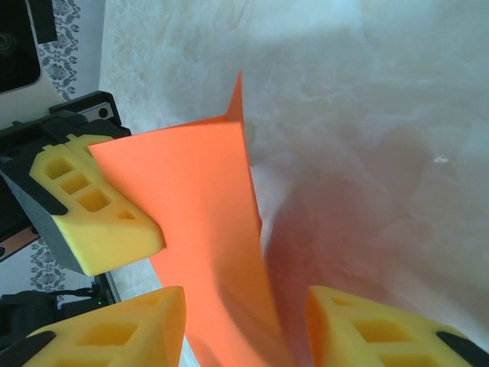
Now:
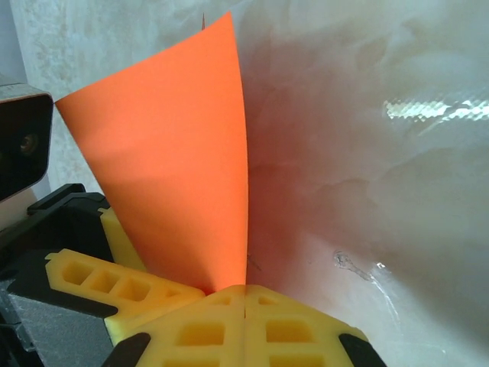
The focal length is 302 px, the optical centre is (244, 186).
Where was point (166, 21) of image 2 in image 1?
[290, 87]
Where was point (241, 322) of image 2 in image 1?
on the gripper
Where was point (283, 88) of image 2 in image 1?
[421, 220]
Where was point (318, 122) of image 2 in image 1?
[457, 274]
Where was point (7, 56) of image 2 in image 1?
[88, 36]
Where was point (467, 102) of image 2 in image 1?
out of view
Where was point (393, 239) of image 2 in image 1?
out of view
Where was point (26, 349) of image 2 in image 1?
out of view
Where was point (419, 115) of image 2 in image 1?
out of view
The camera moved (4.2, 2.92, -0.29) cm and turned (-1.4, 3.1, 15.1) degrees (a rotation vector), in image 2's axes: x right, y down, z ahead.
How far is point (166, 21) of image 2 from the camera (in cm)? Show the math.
Same point in image 1: (290, 87)
Lens distortion: small
Corrected for the turn = (290, 87) rotated by (1.4, -3.1, -15.1) degrees = (246, 73)
Shift in x = 246 - 166 = 80 px
Pixels from centre = 246 - 244 = 2 px
Depth = (focal length * move right - pixels from centre * move ahead) / shift = (302 * 4.2 - 2 * (-0.29)) / 80 = (1268.4 - (-0.58)) / 80 = 1268.98 / 80 = 15.9 cm
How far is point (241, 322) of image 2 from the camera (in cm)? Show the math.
Same point in image 1: it moves with the camera, so can't triangulate
Depth by eye ~ 6.8 cm
